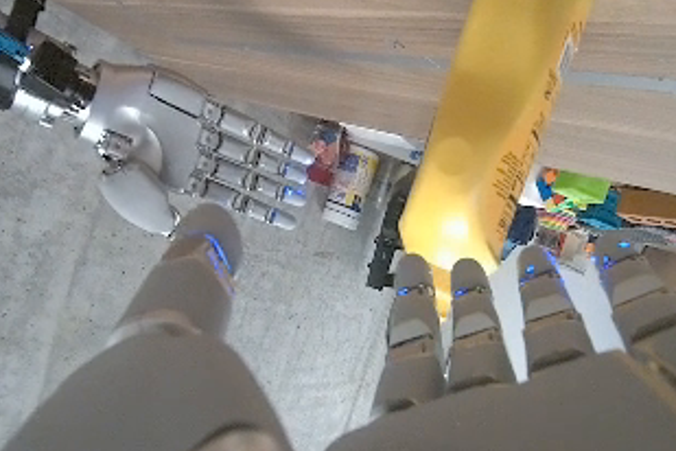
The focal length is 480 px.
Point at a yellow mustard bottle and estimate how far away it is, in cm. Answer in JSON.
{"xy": [502, 86], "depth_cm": 22.8}
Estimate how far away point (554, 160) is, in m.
0.581
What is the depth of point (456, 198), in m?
0.229
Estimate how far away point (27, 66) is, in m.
0.315
